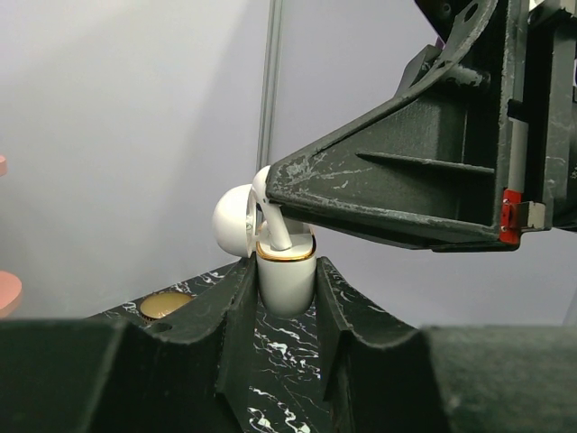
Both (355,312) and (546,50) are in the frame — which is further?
(546,50)

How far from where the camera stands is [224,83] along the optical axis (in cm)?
87.6

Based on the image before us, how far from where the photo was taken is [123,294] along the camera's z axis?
0.793 meters

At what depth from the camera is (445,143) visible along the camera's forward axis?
135 mm

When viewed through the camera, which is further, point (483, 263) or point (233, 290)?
point (483, 263)

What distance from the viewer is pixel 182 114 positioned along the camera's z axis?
2.619 feet

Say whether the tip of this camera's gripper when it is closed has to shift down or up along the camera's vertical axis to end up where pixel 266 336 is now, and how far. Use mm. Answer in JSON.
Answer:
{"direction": "down", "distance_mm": 224}

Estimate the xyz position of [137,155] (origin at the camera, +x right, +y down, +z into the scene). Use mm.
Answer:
(-319, -135, 733)

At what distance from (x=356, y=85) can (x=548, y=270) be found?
585 mm

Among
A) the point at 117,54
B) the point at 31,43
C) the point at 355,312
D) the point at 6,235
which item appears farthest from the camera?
the point at 117,54

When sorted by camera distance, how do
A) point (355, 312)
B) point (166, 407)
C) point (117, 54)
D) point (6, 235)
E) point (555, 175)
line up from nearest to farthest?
point (166, 407)
point (355, 312)
point (555, 175)
point (6, 235)
point (117, 54)

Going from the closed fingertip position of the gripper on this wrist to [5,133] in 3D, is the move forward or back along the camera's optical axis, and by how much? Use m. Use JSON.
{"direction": "forward", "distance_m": 0.392}

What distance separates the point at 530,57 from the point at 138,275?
2.735ft

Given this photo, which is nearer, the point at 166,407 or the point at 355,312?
the point at 166,407

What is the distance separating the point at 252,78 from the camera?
37.45 inches

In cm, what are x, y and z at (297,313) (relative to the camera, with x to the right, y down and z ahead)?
(0.3, 3.5, 13.2)

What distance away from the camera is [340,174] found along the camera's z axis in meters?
0.126

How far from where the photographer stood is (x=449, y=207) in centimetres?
13.2

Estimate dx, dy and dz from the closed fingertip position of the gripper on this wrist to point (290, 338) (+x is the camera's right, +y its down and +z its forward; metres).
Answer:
(0.004, 0.230, 0.587)

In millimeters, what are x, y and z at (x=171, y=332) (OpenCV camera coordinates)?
(-24, 23, 71)

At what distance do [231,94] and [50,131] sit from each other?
437 millimetres

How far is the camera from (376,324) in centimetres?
7.9

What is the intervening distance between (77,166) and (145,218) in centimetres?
18.9

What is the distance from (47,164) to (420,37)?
2.573ft

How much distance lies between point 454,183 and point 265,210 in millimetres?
72

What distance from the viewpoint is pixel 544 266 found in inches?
27.89

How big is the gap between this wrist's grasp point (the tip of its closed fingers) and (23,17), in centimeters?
63.5
